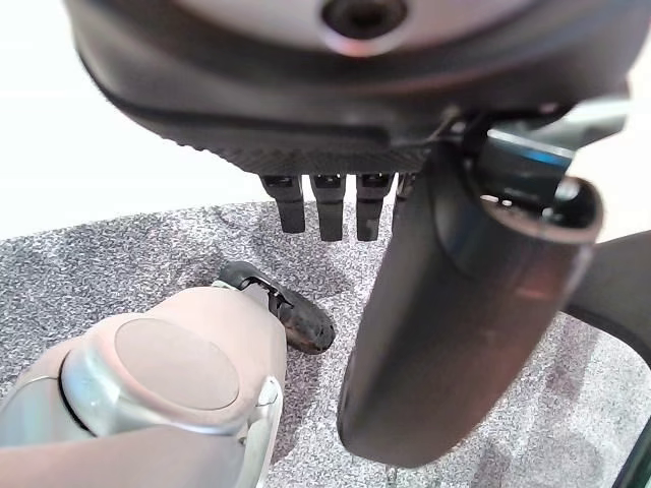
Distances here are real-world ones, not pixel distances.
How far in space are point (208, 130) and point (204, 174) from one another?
1.590ft

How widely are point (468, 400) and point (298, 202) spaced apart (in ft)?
0.364

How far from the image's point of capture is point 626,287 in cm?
40.2

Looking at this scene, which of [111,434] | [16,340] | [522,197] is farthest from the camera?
[16,340]

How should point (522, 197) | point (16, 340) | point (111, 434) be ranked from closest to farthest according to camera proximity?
point (522, 197)
point (111, 434)
point (16, 340)

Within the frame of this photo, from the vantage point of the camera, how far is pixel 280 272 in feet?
1.673

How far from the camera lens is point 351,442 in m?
0.121

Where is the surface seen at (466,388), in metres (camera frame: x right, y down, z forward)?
(0.033, 0.035, 0.081)

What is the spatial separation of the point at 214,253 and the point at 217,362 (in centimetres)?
35.1

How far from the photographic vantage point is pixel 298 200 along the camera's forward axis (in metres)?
0.153

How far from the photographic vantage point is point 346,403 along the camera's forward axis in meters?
0.116

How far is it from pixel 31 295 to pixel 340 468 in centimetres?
52.5

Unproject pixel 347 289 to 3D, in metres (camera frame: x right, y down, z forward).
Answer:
(0.014, 0.057, 0.529)

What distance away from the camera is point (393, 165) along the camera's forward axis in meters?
0.078

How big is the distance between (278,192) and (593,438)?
0.775 metres

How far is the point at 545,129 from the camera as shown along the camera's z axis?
0.173 ft

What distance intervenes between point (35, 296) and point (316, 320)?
0.399 metres

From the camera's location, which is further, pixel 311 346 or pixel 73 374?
pixel 311 346

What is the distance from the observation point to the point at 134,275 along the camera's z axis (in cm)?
46.6

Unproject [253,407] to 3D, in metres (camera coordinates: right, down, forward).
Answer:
(-0.048, 0.085, 0.174)

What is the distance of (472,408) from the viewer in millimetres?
86

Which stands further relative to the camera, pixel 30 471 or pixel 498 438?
pixel 498 438
